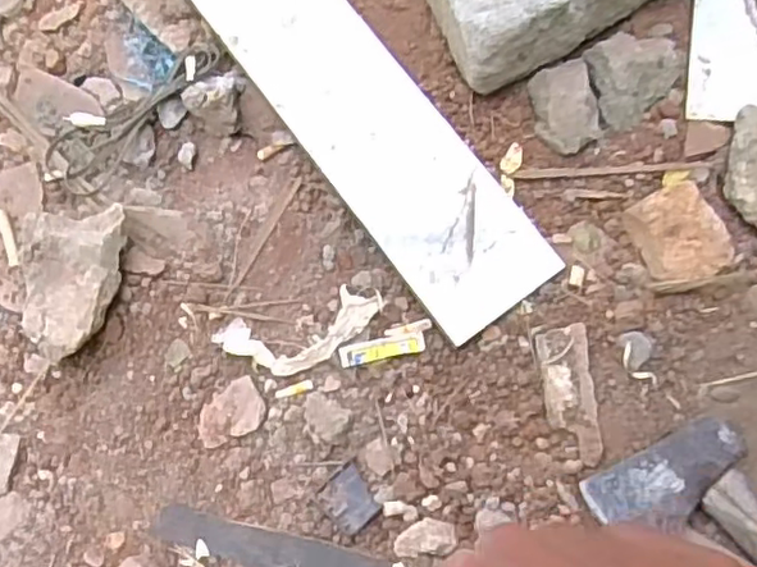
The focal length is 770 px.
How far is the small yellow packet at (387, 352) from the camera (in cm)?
54.5
